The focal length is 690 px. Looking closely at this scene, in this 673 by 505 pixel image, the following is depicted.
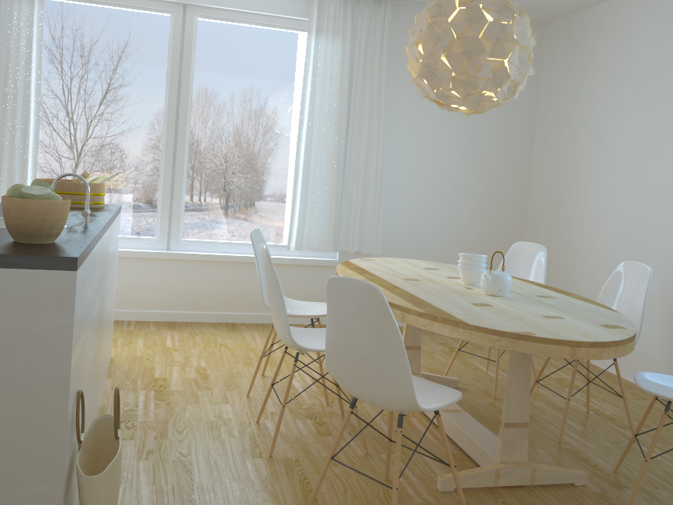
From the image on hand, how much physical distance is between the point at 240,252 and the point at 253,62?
1.53 metres

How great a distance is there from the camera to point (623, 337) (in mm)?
2567

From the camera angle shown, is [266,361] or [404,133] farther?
[404,133]

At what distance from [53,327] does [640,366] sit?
3.93m

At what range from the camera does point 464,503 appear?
104 inches

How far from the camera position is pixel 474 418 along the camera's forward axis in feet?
12.4

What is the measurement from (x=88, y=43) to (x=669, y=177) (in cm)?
422

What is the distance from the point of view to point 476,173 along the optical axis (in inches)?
234

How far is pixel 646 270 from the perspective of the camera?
3659 mm

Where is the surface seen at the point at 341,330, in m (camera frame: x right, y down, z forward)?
(0.02, 0.27, 2.43)

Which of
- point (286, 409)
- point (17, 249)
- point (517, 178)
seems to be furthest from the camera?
point (517, 178)

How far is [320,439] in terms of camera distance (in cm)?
331

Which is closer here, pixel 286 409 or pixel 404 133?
pixel 286 409

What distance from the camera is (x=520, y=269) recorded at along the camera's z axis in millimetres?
4553

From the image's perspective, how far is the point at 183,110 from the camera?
534 cm

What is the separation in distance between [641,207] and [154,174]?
3572mm

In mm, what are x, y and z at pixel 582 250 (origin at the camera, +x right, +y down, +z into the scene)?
(1891, -14, 5319)

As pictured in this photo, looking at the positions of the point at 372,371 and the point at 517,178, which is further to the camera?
the point at 517,178

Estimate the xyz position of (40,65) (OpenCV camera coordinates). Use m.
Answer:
(-2.16, -1.36, 4.98)

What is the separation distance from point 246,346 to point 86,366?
93.6 inches

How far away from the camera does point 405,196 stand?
5.82 meters

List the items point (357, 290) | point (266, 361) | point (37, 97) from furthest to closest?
1. point (37, 97)
2. point (266, 361)
3. point (357, 290)

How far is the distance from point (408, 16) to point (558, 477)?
393 centimetres
